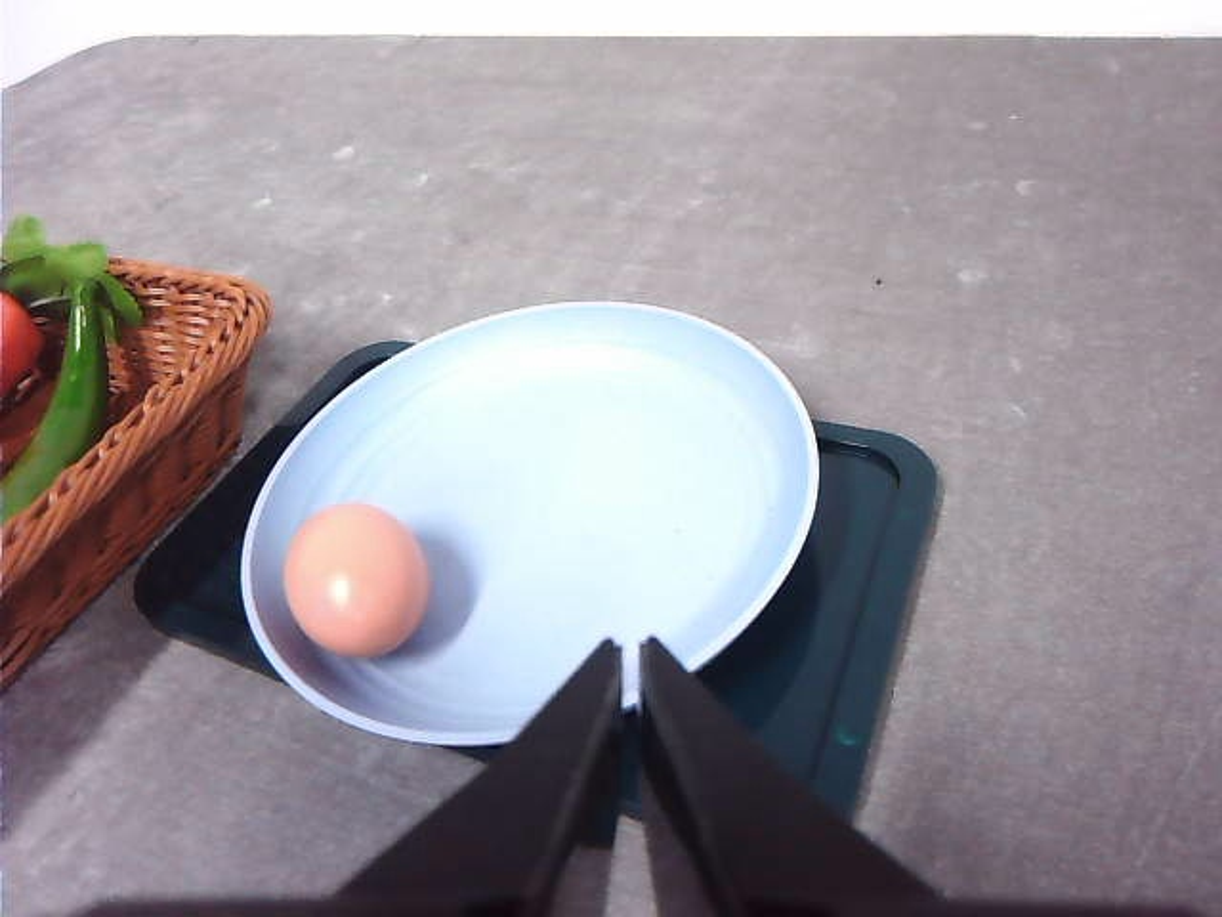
What's the tan egg at column 358, row 579's width?
Answer:
About 4.4 centimetres
The tan egg at column 358, row 579 and the light blue plate at column 594, row 497: which one is nearer to the camera?
Answer:
The tan egg
Estimate, in the real 3D scene, the distance from the brown wicker basket at column 155, row 440 to the flat black tray at column 869, row 575.
Answer:
About 24.8 centimetres
Which is the more faraway one, the green pepper at column 75, row 392 or the brown wicker basket at column 155, row 440?
Answer:
The green pepper
